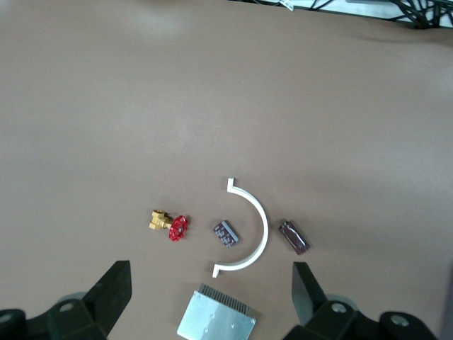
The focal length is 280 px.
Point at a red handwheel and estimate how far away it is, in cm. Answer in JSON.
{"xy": [180, 224], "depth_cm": 52.9}
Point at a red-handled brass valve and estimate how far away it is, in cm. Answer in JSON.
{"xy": [161, 221], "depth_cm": 54.5}
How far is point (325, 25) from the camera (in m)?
0.509
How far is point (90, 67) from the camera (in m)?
0.565
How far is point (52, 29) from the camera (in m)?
0.570
